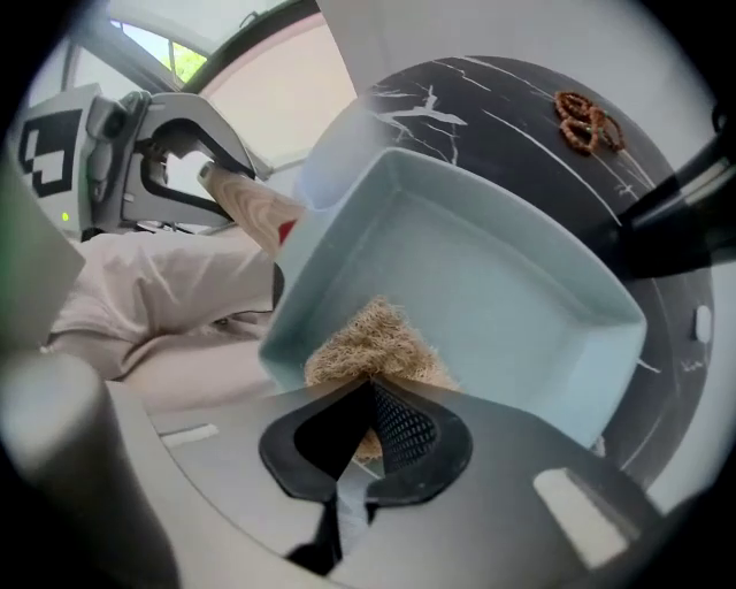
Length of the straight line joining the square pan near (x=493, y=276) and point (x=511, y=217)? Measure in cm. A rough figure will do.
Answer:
~4 cm
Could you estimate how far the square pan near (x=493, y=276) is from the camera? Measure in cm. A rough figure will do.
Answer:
It's roughly 9 cm from the lens.
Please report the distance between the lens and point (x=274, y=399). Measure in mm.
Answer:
The depth is 66 mm.
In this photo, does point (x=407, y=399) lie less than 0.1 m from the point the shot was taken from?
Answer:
yes
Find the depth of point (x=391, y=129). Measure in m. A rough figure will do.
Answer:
It's 0.13 m away.
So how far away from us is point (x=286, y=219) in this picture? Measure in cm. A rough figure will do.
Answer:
The camera is 9 cm from point (x=286, y=219).
